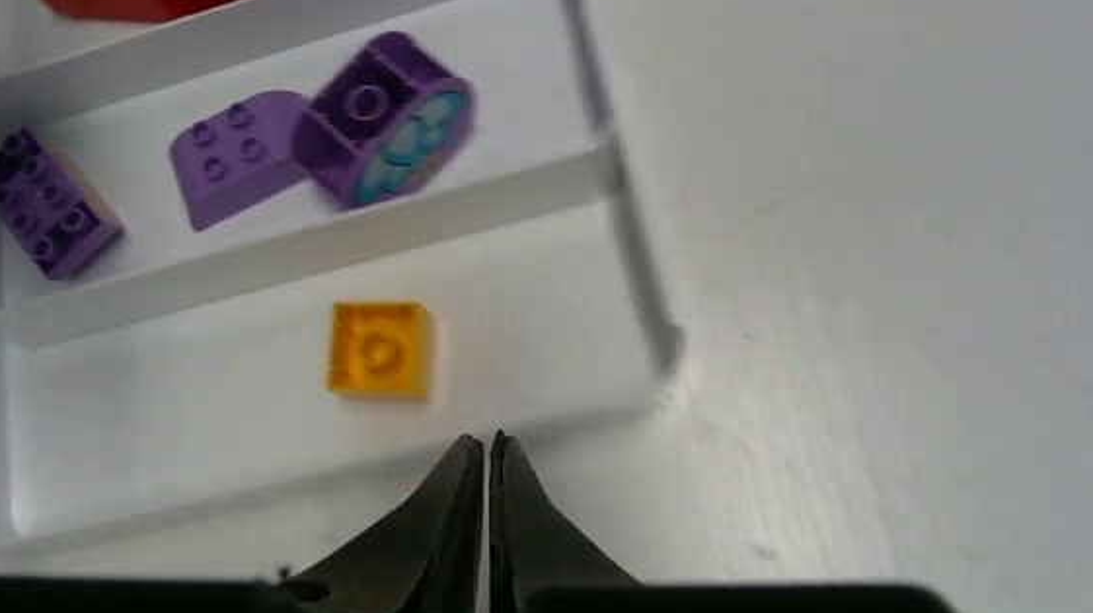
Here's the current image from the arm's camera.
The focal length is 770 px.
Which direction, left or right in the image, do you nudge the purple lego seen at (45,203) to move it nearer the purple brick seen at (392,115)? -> right
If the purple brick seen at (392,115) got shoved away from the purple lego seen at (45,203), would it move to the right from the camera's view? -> yes
